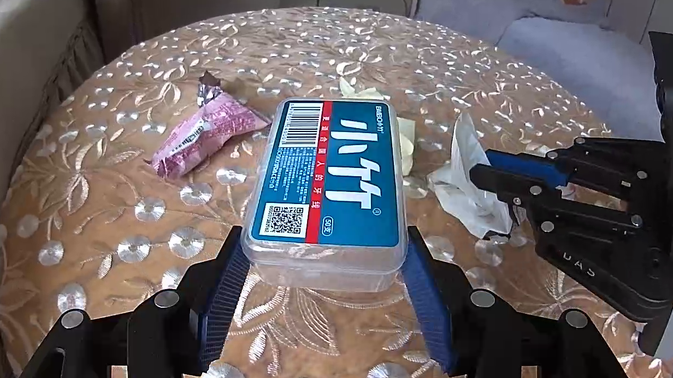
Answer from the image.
The pink wrapper seen at column 221, row 118 is approximately 3.5 cm in width.
